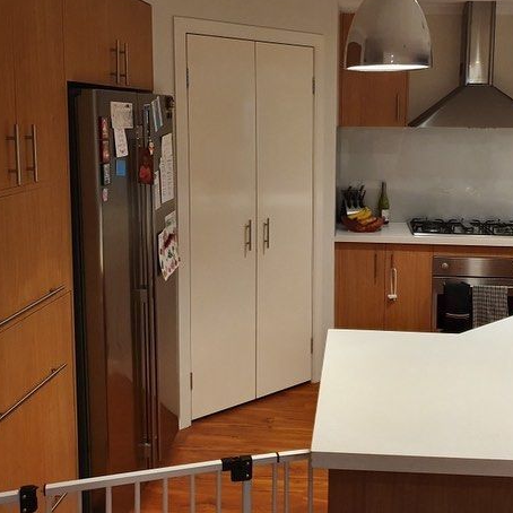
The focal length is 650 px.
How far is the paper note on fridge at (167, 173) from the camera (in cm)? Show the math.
Endpoints: (165, 134), (168, 202)
Actual size ~ 31.3 cm
Size in the image = sqrt((168 - 165)**2 + (202 - 134)**2) = 68 px
Distance from the camera = focal length * actual size / size in the image = 650 * 31.3 / 68 = 299.2 cm
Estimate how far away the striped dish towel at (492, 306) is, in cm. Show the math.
Endpoints: (485, 284), (485, 325)
Actual size ~ 25.6 cm
Size in the image = 325 - 284 = 41 px
Distance from the camera = focal length * actual size / size in the image = 650 * 25.6 / 41 = 405.9 cm
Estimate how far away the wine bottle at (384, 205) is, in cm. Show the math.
Endpoints: (383, 181), (383, 223)
Actual size ~ 29.4 cm
Size in the image = 223 - 181 = 42 px
Distance from the camera = focal length * actual size / size in the image = 650 * 29.4 / 42 = 455.0 cm
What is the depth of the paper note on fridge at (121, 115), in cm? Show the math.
Endpoints: (122, 101), (122, 128)
Actual size ~ 9.9 cm
Size in the image = 128 - 101 = 27 px
Distance from the camera = focal length * actual size / size in the image = 650 * 9.9 / 27 = 238.3 cm
